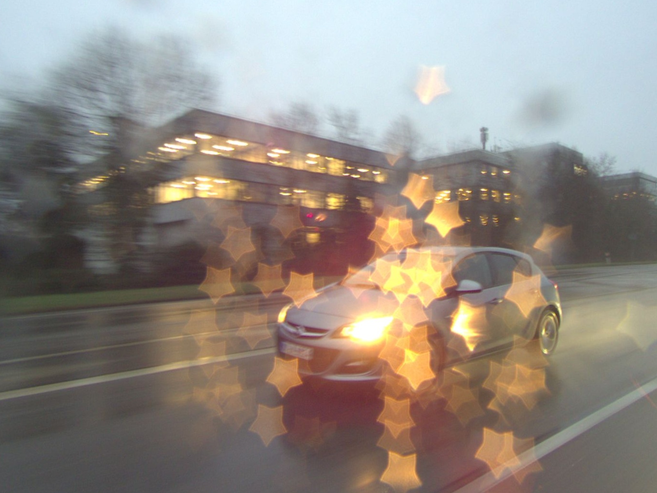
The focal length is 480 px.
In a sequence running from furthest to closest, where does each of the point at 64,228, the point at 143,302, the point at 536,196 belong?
1. the point at 536,196
2. the point at 64,228
3. the point at 143,302

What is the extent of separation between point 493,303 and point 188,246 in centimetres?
1695

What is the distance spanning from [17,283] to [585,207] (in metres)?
42.3

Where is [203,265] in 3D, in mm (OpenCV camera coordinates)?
(-5416, 775, 20589)

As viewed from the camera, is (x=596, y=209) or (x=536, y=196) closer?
(x=536, y=196)

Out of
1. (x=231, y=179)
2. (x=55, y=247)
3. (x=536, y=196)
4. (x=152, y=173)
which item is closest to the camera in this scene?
(x=55, y=247)

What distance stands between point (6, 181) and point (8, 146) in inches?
48.0

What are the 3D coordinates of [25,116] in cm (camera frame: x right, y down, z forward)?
(-994, -411, 1546)

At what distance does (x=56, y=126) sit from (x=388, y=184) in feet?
56.7

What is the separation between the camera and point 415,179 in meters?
34.7

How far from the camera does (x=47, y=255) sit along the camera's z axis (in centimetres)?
1889

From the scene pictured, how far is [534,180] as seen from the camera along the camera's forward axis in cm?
3827

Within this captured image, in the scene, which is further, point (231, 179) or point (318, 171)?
point (318, 171)

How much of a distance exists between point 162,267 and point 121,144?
6.09 meters

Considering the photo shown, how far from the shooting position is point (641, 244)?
206ft

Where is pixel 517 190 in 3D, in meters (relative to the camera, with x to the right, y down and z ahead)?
(16.02, -4.54, 40.60)

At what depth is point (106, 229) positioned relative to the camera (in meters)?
18.1

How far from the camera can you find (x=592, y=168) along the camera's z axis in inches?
1816

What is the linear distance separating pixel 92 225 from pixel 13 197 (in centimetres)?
264

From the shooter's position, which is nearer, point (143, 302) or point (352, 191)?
point (143, 302)

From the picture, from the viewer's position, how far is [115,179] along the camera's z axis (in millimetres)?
21660

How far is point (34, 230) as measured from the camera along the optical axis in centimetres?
1951

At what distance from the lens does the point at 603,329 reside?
26.0ft
